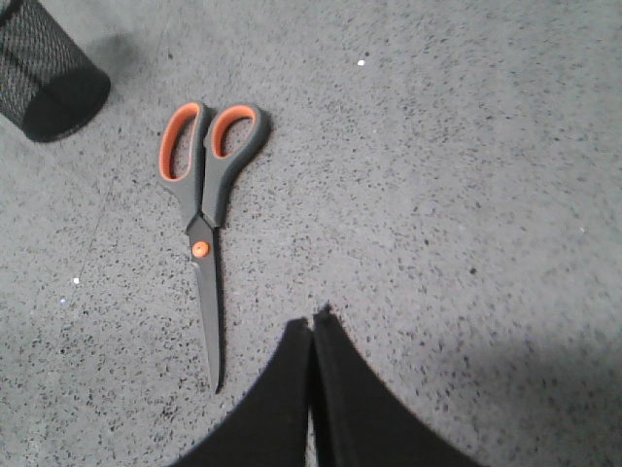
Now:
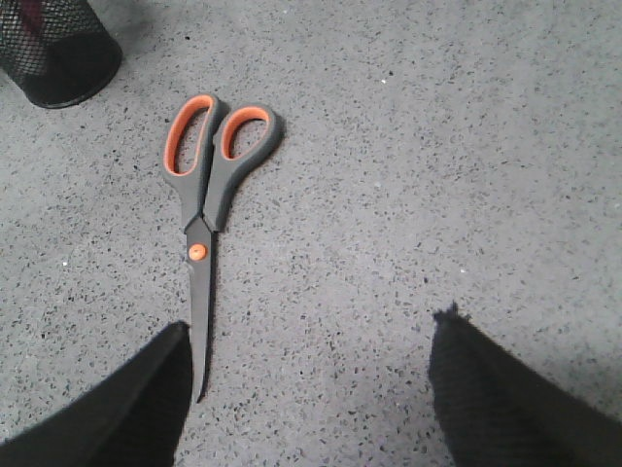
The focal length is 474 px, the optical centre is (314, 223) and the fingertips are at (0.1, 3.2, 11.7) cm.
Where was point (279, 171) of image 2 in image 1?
[271, 162]
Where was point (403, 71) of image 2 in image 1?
[379, 50]
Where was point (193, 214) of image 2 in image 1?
[192, 215]
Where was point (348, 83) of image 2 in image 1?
[327, 70]
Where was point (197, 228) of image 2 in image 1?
[198, 227]
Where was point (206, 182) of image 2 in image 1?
[201, 182]
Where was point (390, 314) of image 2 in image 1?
[395, 280]
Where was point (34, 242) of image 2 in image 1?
[46, 265]
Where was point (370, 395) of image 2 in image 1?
[385, 361]
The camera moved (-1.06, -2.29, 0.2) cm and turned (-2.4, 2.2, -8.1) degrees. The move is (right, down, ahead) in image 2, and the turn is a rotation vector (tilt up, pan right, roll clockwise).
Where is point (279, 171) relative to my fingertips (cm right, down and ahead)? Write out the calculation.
Match in image 1: (271, 162)
Lens distortion: small
With the camera's turn undone = (271, 162) rotated by (2.4, -2.2, 8.1) degrees = (263, 135)
Parallax in y = 135 - 171 = -36 px
Pixels from centre = 135 - 223 = -88 px
Depth = (focal length · move down - pixels from centre · move ahead) / parallax = (474 · (-2.29) - (-88) · 0.2) / (-36) = (-1085.46 - (-17.6)) / (-36) = -1067.86 / (-36) = 29.7 cm
Right of the camera = (x - centre x) · depth / focal length = (279 - 314) · 29.7 / 474 = -2.2 cm
Down from the camera = (y - centre y) · depth / focal length = (171 - 223) · 29.7 / 474 = -3.3 cm
From the fingertips = (right, down, depth) - fingertips = (-2.2, -3.3, 29.7) - (0.1, 3.2, 11.7) = (-2.3, -6.5, 18.0) cm
Would the fingertips close on that exact spot? no
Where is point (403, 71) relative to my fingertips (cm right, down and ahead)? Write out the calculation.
Match in image 1: (379, 50)
Lens distortion: small
With the camera's turn undone = (379, 50) rotated by (2.4, -2.2, 8.1) degrees = (387, 38)
Parallax in y = 38 - 71 = -33 px
Pixels from centre = 38 - 223 = -185 px
Depth = (focal length · move down - pixels from centre · move ahead) / parallax = (474 · (-2.29) - (-185) · 0.2) / (-33) = (-1085.46 - (-37)) / (-33) = -1048.46 / (-33) = 31.8 cm
Right of the camera = (x - centre x) · depth / focal length = (403 - 314) · 31.8 / 474 = 6.0 cm
Down from the camera = (y - centre y) · depth / focal length = (71 - 223) · 31.8 / 474 = -10.2 cm
From the fingertips = (right, down, depth) - fingertips = (6.0, -10.2, 31.8) - (0.1, 3.2, 11.7) = (5.9, -13.4, 20.1) cm
Would the fingertips close on that exact spot? no
